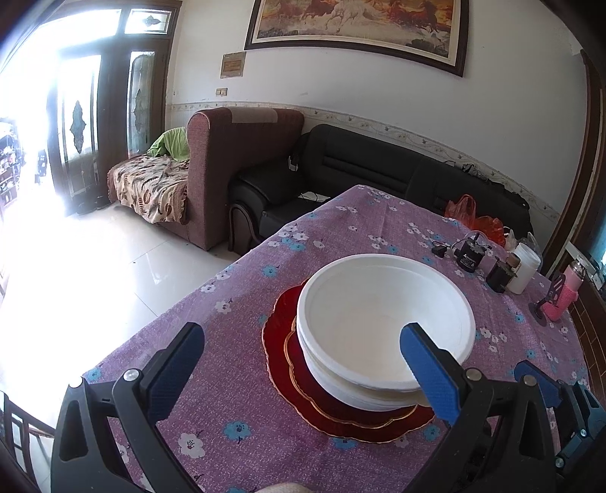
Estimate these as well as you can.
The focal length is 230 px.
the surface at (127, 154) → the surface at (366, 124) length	8.9 ft
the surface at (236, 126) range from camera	3.7 ft
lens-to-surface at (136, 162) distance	5.9 ft
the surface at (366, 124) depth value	5.1 ft
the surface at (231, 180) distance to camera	4.4 ft
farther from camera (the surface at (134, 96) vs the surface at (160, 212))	the surface at (134, 96)
